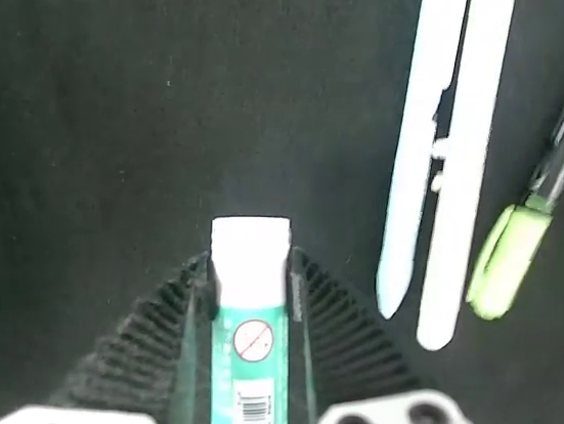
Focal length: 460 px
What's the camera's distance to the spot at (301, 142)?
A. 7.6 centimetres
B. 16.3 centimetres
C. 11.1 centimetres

B

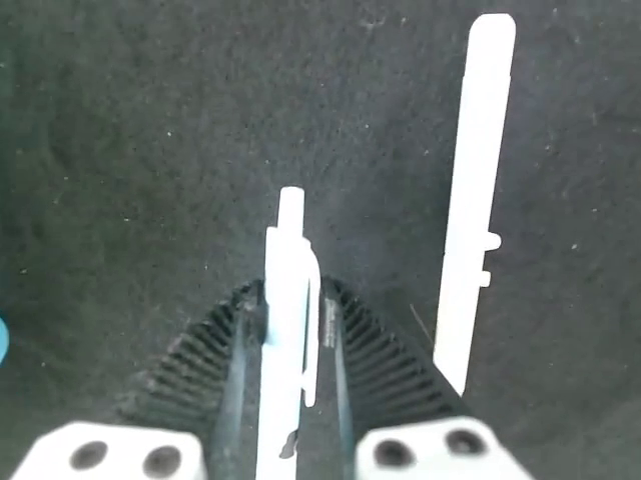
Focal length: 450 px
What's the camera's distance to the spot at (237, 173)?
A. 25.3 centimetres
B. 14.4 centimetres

B

